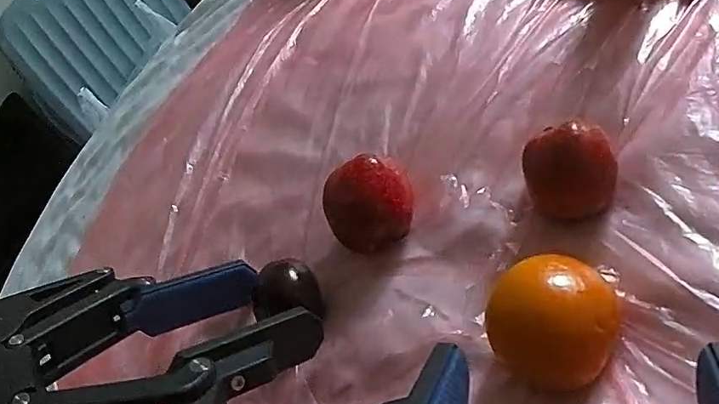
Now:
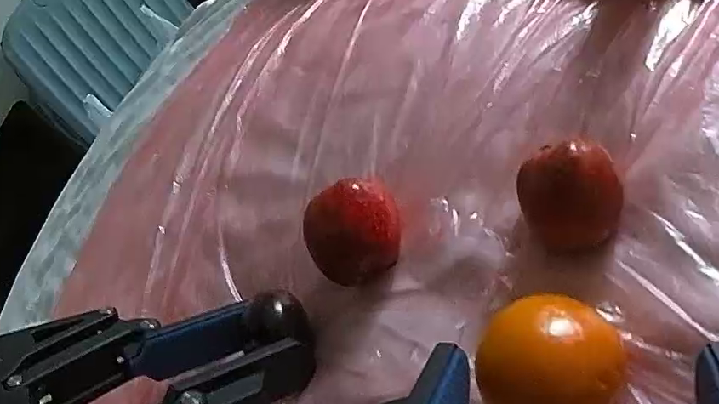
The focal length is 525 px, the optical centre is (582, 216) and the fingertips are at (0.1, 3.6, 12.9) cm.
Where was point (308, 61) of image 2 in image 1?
[320, 52]
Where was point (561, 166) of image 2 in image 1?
[563, 143]
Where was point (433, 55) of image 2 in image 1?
[441, 48]
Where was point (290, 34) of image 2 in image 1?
[300, 27]
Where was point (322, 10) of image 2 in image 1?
[332, 5]
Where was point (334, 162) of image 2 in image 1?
[348, 144]
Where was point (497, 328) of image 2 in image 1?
[506, 282]
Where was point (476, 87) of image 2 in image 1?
[481, 77]
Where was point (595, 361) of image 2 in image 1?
[594, 309]
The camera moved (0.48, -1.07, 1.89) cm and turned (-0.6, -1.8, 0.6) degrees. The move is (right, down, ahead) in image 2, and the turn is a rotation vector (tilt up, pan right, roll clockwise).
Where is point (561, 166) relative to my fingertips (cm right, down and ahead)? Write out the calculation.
In image 1: (563, 143)
Lens distortion: small
Corrected for the turn = (563, 143) rotated by (0.6, 1.8, -0.6) degrees = (579, 138)
Parallax in y = 138 - 166 = -28 px
Pixels from centre = 138 - 216 = -78 px
Depth = (focal length * move down - pixels from centre * move ahead) / parallax = (525 * (-1.07) - (-78) * 1.89) / (-28) = (-561.75 - (-147.42)) / (-28) = -414.33 / (-28) = 14.8 cm
Right of the camera = (x - centre x) * depth / focal length = (561 - 582) * 14.8 / 525 = -0.6 cm
Down from the camera = (y - centre y) * depth / focal length = (166 - 216) * 14.8 / 525 = -1.4 cm
From the fingertips = (right, down, depth) - fingertips = (-0.6, -1.4, 14.8) - (0.1, 3.6, 12.9) = (-0.7, -5.0, 1.9) cm
Would closing now pinch that exact spot? no
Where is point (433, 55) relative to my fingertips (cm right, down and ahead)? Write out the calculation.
In image 1: (441, 48)
Lens distortion: small
Corrected for the turn = (441, 48) rotated by (0.6, 1.8, -0.6) degrees = (456, 45)
Parallax in x = 456 - 433 = 23 px
Pixels from centre = 456 - 582 = -126 px
Depth = (focal length * move right - pixels from centre * move ahead) / parallax = (525 * 0.48 - (-126) * 1.89) / 23 = (252 - (-238.14)) / 23 = 490.14 / 23 = 21.3 cm
Right of the camera ~ -6.5 cm
Down from the camera ~ -7.0 cm
From the fingertips = (right, down, depth) - fingertips = (-6.5, -7.0, 21.3) - (0.1, 3.6, 12.9) = (-6.6, -10.6, 8.4) cm
Would closing now pinch that exact spot? no
